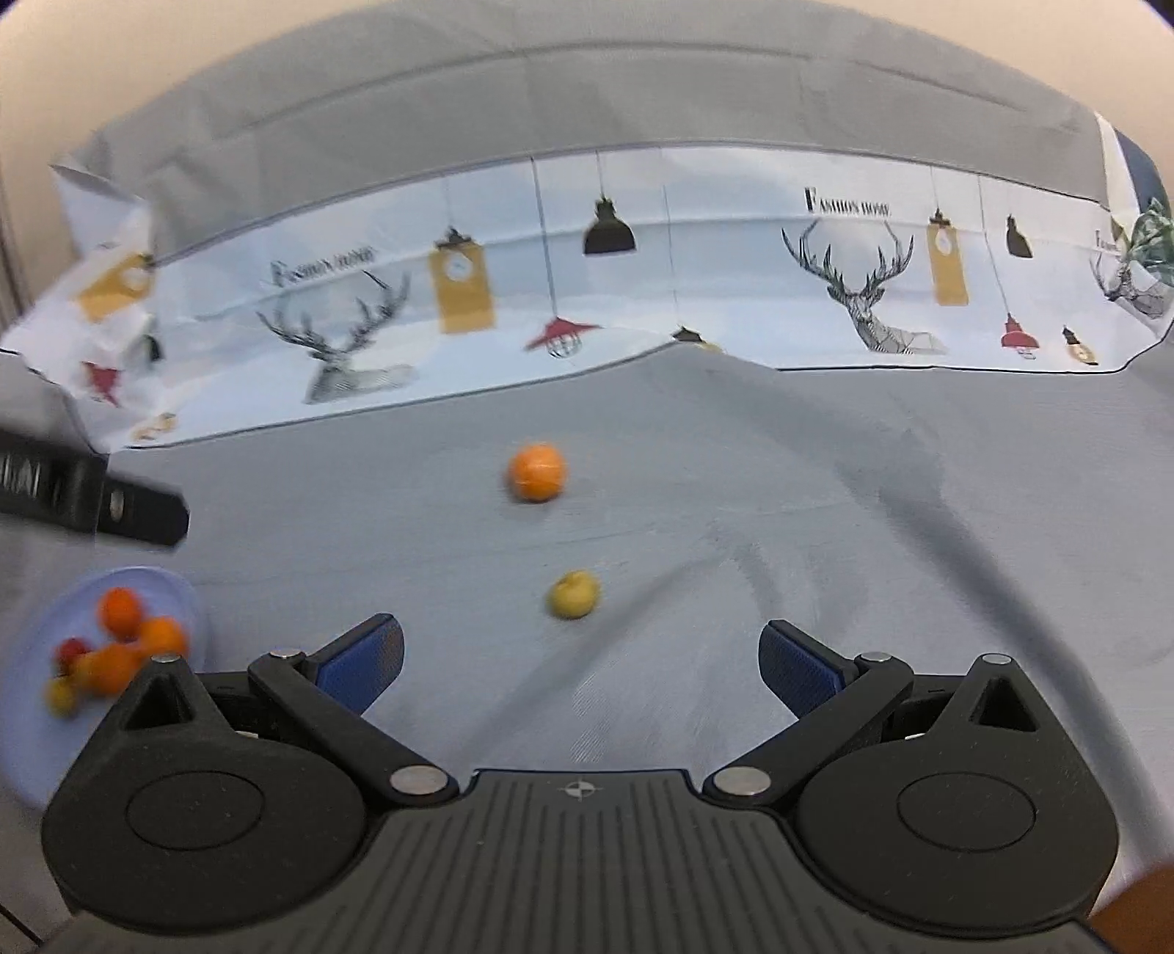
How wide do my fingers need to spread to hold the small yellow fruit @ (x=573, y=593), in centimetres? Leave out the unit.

3.1

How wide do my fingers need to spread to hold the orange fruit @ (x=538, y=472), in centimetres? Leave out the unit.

4.2

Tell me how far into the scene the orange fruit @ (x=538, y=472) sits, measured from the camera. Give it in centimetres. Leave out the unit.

36.2

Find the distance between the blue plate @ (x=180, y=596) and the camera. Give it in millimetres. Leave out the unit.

278

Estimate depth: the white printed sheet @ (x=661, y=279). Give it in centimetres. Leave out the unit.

57.2

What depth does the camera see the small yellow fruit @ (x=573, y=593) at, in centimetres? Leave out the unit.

29.3

